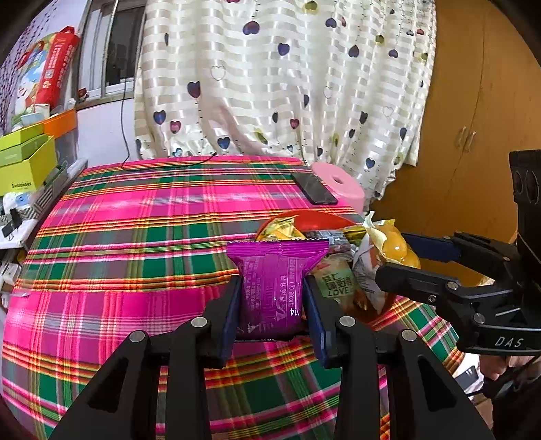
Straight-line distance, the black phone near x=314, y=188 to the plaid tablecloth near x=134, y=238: 17 in.
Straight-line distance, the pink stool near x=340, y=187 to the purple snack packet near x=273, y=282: 27 in.
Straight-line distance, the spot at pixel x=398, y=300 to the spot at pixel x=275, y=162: 21 in.
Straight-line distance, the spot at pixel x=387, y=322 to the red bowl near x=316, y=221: 8 in.
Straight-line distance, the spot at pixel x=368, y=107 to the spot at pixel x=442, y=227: 26 in.
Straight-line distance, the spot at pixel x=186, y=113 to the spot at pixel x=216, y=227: 20 in.
